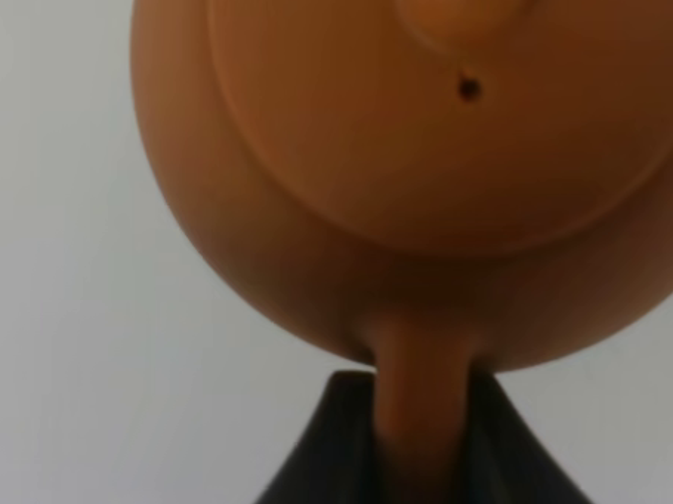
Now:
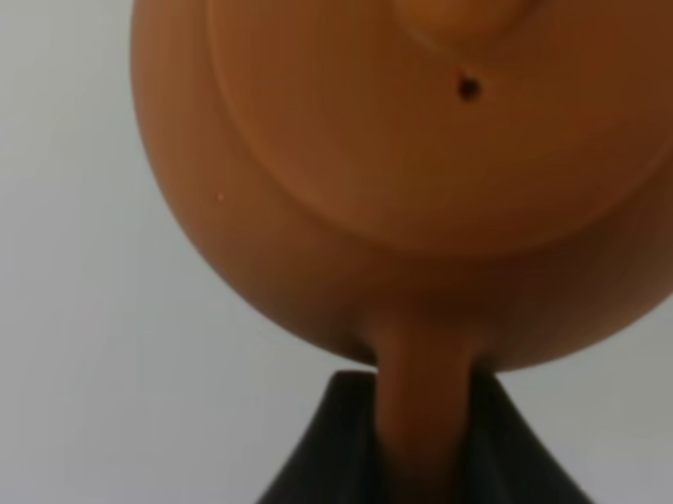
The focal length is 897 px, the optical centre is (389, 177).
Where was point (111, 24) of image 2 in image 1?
[63, 57]
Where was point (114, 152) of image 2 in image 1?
[82, 184]
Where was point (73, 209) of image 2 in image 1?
[49, 245]
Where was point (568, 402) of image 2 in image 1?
[563, 374]
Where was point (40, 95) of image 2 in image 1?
[1, 137]
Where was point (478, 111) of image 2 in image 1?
moved
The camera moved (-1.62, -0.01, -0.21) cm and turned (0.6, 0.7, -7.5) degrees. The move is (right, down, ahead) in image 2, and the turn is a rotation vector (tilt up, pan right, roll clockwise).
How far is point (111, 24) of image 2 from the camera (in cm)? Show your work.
Same point in image 1: (63, 57)
Lens distortion: small
With the camera's turn undone = (63, 57) rotated by (-0.6, -0.7, 7.5) degrees = (69, 24)
Shift in x = 69 - 111 = -42 px
Pixels from centre = 69 - 389 = -320 px
Depth = (focal length · move right - pixels from centre · move ahead) / shift = (897 · (-1.62) - (-320) · (-0.21)) / (-42) = (-1453.14 - 67.2) / (-42) = -1520.34 / (-42) = 36.2 cm
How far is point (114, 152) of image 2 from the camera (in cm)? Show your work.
Same point in image 1: (82, 184)
Lens distortion: small
With the camera's turn undone = (82, 184) rotated by (-0.6, -0.7, 7.5) degrees = (71, 152)
Shift in x = 71 - 114 = -43 px
Pixels from centre = 71 - 389 = -318 px
Depth = (focal length · move right - pixels from centre · move ahead) / shift = (897 · (-1.62) - (-318) · (-0.21)) / (-43) = (-1453.14 - 66.78) / (-43) = -1519.92 / (-43) = 35.3 cm
